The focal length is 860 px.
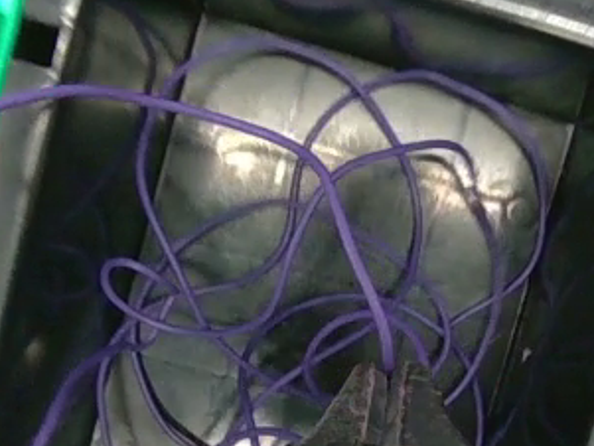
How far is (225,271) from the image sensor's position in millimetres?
224

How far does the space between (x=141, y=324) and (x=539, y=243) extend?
10.4 centimetres

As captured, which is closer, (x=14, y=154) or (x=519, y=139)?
(x=14, y=154)

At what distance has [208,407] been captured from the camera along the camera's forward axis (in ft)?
0.74

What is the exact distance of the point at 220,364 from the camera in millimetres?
224

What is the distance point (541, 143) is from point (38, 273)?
0.12m

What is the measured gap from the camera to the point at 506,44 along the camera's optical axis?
0.16 meters

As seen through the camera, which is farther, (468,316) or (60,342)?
(468,316)

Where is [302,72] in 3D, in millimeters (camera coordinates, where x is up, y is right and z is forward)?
(37, 2, 220)

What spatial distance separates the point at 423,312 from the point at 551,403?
5.3 cm

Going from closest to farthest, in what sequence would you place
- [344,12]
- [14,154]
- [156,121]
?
[14,154], [344,12], [156,121]

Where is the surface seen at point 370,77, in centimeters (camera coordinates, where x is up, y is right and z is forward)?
(3.6, 1.9, 21.8)

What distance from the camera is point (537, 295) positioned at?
20.9 centimetres

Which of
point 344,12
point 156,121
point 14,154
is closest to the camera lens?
point 14,154

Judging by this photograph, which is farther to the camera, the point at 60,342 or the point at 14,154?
the point at 60,342

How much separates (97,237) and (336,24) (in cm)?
6.7

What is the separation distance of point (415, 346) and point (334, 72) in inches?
2.83

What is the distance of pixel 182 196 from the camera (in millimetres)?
224

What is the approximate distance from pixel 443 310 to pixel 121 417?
0.09m

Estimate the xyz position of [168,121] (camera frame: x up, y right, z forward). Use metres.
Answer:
(0.025, -0.030, 0.219)

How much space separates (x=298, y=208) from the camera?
22.1cm

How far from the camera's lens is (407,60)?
0.664 ft

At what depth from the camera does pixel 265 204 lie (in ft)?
0.72
